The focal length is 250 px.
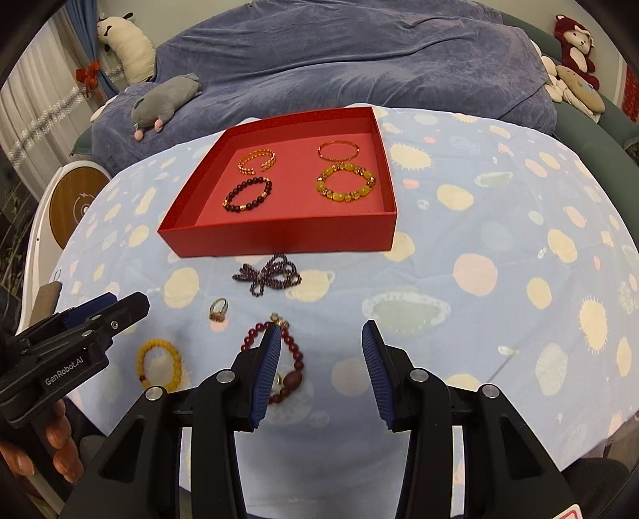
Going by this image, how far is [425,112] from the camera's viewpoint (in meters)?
0.38

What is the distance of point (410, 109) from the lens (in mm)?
391

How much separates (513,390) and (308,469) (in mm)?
169

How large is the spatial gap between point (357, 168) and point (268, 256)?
0.15m

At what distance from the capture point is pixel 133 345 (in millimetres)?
209

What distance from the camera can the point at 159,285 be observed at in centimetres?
24.7

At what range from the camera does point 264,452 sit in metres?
0.14

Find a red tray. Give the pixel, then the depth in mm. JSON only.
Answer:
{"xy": [280, 240], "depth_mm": 220}

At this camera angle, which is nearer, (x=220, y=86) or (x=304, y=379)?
(x=304, y=379)

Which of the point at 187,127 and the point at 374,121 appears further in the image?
the point at 187,127

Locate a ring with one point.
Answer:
[219, 310]

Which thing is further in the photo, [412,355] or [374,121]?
[374,121]

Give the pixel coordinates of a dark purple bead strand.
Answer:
(266,276)

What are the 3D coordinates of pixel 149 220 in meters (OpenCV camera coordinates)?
(-0.277, -0.078, 0.325)

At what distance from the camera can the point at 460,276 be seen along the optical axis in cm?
19.7

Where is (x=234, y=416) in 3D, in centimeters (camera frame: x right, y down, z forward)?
(-2.6, 4.5, 6.2)

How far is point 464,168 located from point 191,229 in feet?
1.12

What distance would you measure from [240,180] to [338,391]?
0.981 ft

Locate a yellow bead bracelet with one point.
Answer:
(159, 364)

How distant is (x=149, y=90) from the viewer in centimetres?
90.3

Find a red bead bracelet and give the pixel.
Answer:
[290,359]

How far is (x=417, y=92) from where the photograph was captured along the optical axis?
2.162 feet
